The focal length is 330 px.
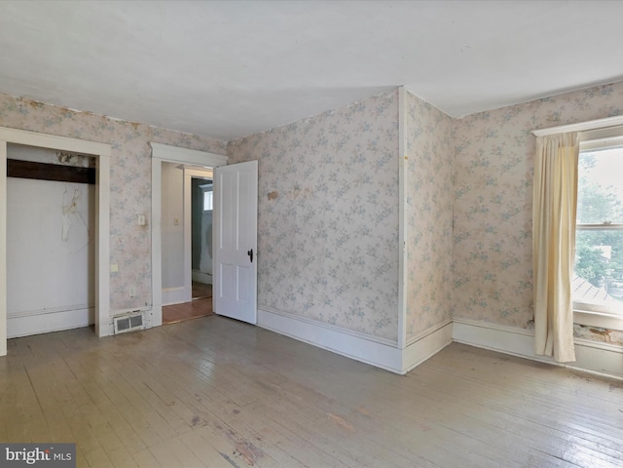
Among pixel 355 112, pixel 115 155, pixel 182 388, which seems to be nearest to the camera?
pixel 182 388

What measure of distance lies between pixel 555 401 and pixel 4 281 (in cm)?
491

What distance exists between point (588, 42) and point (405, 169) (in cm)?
143

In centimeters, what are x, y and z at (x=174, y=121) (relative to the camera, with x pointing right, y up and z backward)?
(-165, 136, -401)

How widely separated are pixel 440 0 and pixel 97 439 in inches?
125

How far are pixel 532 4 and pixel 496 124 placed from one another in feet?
5.85

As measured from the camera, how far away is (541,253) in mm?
3100

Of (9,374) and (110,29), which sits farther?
(9,374)

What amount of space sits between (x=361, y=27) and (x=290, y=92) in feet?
3.71

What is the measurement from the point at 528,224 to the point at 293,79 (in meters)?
2.64

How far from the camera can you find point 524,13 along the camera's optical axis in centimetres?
192

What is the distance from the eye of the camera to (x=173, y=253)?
5605mm

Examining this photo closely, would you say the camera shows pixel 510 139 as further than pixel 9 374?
Yes

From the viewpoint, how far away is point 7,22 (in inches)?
80.3

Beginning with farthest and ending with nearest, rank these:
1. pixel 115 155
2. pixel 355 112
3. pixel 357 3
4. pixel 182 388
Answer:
pixel 115 155 → pixel 355 112 → pixel 182 388 → pixel 357 3

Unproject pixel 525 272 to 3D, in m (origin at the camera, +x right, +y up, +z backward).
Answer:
(2.14, -0.38, -3.32)

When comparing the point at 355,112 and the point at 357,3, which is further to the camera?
the point at 355,112

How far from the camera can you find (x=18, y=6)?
1.89 m

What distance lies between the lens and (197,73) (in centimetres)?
271

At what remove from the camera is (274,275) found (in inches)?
164

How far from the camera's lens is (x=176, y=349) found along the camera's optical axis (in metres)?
3.47

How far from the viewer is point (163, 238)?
218 inches

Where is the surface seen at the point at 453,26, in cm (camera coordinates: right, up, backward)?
(88, 128, -205)
